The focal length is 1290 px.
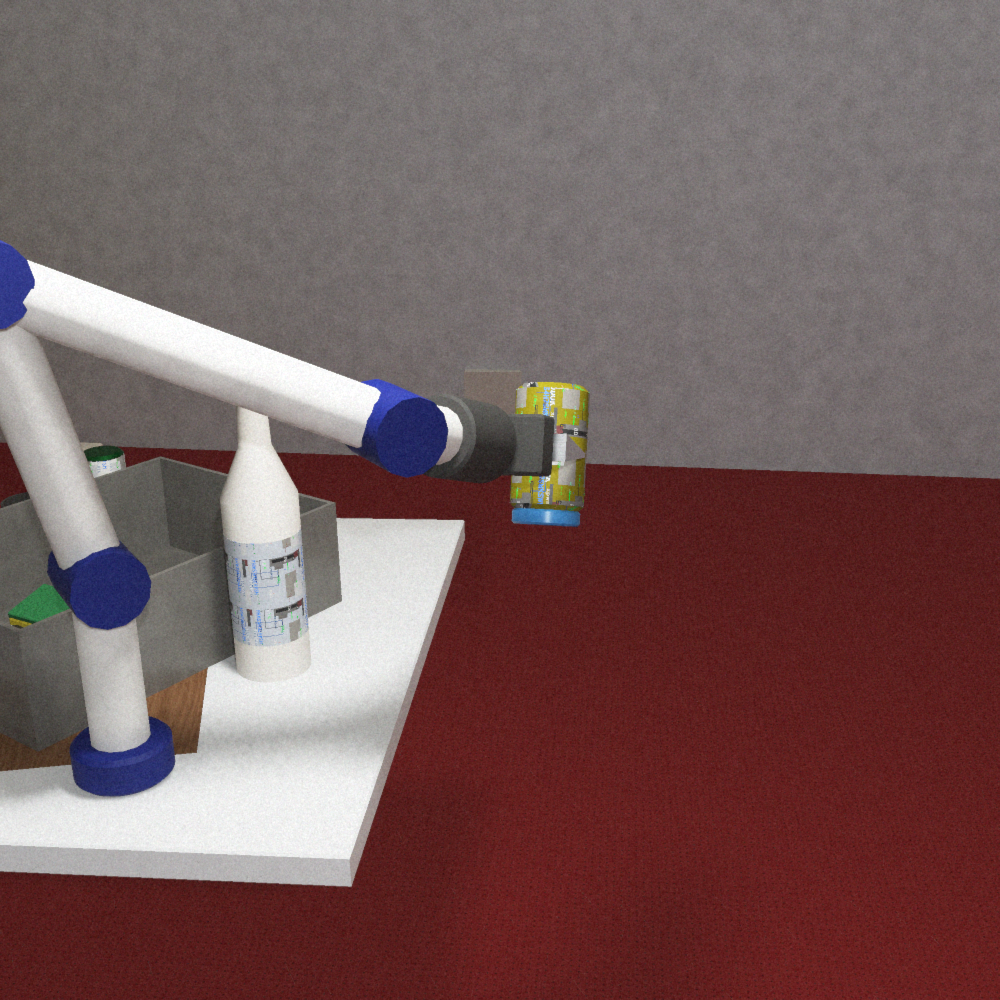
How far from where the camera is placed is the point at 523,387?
1.28 meters

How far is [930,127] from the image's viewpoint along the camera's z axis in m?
3.97

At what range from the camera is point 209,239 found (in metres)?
4.50

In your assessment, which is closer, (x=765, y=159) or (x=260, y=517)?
(x=260, y=517)

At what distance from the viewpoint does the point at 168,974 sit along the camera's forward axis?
2099mm

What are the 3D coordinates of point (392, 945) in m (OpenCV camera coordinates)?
(-0.180, 0.747, 2.155)

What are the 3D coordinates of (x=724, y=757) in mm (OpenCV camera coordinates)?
(470, 539, 2690)

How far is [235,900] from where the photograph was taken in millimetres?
2276

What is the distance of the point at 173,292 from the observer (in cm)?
458.7

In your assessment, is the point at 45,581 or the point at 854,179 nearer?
the point at 45,581

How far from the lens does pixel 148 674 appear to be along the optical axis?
1.26 metres

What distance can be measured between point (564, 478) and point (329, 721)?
0.33 metres

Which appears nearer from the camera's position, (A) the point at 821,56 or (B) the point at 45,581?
(B) the point at 45,581

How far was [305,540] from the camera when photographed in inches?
55.18

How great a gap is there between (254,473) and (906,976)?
145.0cm

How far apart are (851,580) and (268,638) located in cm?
256.0

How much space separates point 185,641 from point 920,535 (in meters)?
2.99

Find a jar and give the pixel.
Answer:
(566, 478)
